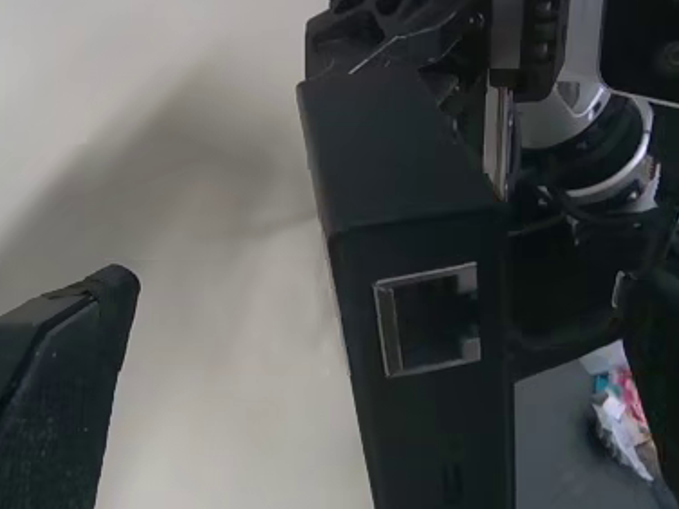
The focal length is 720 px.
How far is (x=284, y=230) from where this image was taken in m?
0.341

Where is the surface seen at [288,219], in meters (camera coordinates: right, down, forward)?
(-0.025, -0.017, 0.348)

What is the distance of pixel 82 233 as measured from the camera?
0.250 meters

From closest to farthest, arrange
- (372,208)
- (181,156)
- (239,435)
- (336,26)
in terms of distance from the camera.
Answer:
(372,208)
(336,26)
(239,435)
(181,156)

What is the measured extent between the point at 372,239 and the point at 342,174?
1.3 centimetres

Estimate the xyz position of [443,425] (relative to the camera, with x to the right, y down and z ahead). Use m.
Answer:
(0.013, 0.022, 0.093)

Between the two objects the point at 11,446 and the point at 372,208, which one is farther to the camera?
the point at 372,208

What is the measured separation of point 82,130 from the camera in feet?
0.925

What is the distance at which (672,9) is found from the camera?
15.5 centimetres

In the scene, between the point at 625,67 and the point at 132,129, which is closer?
the point at 625,67

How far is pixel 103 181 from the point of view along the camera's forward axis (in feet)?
0.896

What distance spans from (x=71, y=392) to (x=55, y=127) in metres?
0.221

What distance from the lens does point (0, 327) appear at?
7.4cm

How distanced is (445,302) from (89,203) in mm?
205

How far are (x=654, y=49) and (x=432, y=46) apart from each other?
54mm

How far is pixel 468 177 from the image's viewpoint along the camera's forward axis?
0.088m

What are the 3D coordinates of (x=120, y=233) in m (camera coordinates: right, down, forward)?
(-0.082, -0.008, 0.263)

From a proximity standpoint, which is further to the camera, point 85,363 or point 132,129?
point 132,129

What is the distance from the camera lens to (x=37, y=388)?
6.9cm

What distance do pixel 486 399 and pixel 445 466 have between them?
12mm

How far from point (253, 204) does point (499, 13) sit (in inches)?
7.49

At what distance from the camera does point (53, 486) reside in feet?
0.238

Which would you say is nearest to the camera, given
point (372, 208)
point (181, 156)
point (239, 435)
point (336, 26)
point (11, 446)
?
point (11, 446)
